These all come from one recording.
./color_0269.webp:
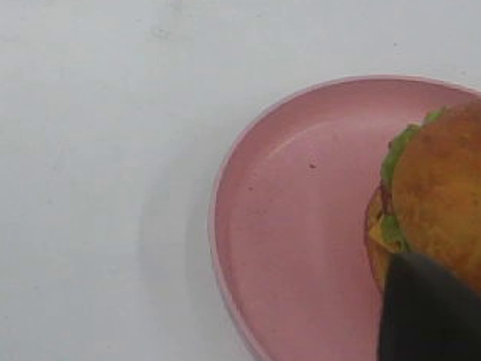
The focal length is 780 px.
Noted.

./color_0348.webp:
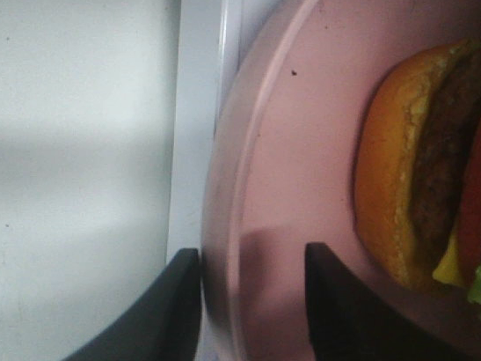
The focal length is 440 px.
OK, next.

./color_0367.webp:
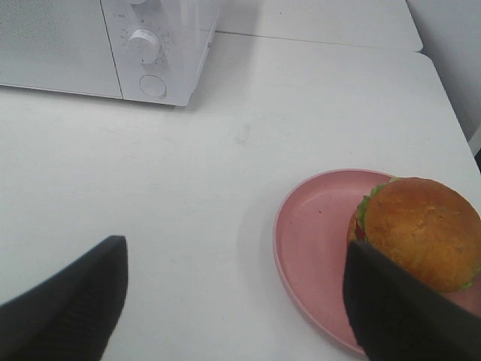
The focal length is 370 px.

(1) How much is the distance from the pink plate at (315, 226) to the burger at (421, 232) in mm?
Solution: ~123 millimeters
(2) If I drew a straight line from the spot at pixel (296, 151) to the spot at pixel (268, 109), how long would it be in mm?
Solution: It comes to 92 millimeters.
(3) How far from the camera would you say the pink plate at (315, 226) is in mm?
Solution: 406 millimeters, roughly.
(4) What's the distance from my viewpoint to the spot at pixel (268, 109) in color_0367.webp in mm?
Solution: It's roughly 551 millimeters from the lens.
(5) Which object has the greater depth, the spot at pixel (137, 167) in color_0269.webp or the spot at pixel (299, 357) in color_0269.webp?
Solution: Looks like the spot at pixel (137, 167) in color_0269.webp.
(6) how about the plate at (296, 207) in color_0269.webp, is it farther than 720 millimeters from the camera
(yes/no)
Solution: No.
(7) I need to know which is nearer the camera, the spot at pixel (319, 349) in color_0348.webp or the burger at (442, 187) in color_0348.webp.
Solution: That's the spot at pixel (319, 349) in color_0348.webp.
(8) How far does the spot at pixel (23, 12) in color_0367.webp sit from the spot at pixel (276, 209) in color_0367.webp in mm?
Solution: I'd say 379 millimeters.
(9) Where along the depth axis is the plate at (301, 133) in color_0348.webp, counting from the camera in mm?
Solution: I'd estimate 164 millimeters.
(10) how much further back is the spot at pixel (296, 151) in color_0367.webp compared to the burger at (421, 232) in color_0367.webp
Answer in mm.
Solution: Around 194 millimeters, I think.
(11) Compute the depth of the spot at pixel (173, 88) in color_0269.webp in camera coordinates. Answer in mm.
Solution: The spot at pixel (173, 88) in color_0269.webp sits about 466 millimeters away.
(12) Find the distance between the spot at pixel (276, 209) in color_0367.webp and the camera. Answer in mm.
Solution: The depth is 429 millimeters.
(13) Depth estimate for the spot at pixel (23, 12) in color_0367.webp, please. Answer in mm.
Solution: Depth: 450 millimeters.
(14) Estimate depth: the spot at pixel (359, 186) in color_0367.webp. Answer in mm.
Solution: It's roughly 439 millimeters from the lens.
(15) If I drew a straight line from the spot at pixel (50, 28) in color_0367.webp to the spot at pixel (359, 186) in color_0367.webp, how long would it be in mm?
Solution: It comes to 419 millimeters.
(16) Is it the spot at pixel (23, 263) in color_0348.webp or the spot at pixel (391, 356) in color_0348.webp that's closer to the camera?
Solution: Pretty sure it's the spot at pixel (391, 356) in color_0348.webp.
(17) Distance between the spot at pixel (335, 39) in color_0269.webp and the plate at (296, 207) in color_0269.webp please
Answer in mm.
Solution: 137 millimeters
